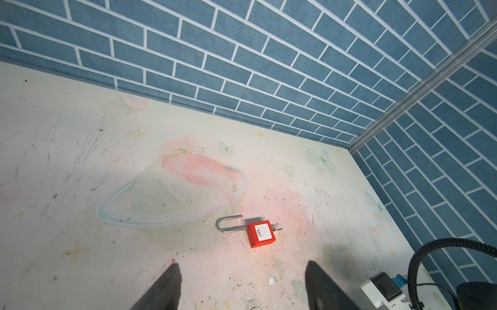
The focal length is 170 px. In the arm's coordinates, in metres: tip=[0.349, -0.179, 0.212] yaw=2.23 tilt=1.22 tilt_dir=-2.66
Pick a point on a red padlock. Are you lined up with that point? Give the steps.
Red padlock: pixel (259, 230)
Where the gripper would land if lowered straight down: (173, 307)
Offset right in the picture ≈ 0.127 m
Offset up in the picture ≈ 0.109 m
Picture right, in the arm's axes = (cos(yaw), sin(yaw)) = (cos(2.23), sin(2.23)) = (-0.612, 0.790)
Picture up, in the arm's axes = (-sin(yaw), cos(yaw)) = (-0.790, -0.612)
Move = offset right * picture right + offset up * picture up = 0.127 * (-0.612, 0.790) + 0.109 * (-0.790, -0.612) = (-0.164, 0.034) m
New position = tip + move = (0.349, -0.179) + (-0.164, 0.034) = (0.185, -0.145) m
Distance to move = sqrt((-0.164)^2 + 0.034^2) = 0.167 m
Lined up (within 0.02 m)? 0.167 >= 0.02, so no
